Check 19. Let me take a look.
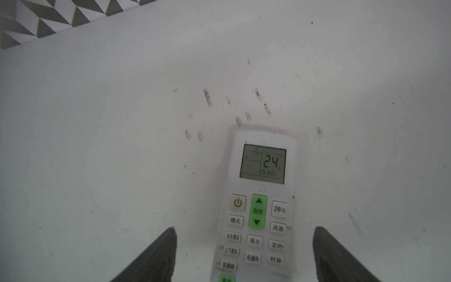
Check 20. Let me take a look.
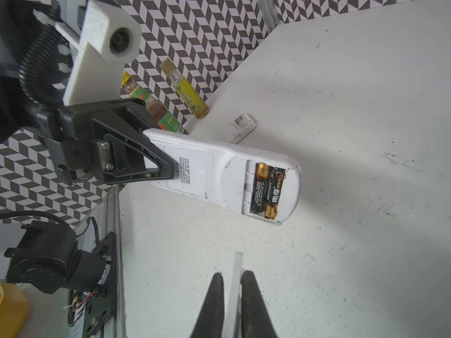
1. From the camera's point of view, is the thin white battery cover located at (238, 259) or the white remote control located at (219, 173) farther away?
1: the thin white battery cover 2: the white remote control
2: the white remote control
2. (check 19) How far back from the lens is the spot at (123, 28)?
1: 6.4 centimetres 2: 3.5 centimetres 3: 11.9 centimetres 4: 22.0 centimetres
4: 22.0 centimetres
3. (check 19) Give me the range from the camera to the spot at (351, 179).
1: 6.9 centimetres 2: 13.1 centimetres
2: 13.1 centimetres
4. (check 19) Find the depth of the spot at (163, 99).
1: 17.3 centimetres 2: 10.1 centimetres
1: 17.3 centimetres
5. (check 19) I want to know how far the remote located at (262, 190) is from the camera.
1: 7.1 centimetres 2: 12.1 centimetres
2: 12.1 centimetres
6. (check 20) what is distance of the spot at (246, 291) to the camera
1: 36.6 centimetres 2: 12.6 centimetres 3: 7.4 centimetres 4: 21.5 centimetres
3: 7.4 centimetres
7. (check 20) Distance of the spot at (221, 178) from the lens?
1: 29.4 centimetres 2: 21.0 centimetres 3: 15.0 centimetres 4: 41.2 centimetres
3: 15.0 centimetres
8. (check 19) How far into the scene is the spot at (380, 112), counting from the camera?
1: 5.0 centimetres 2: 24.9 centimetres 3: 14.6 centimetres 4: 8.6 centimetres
3: 14.6 centimetres
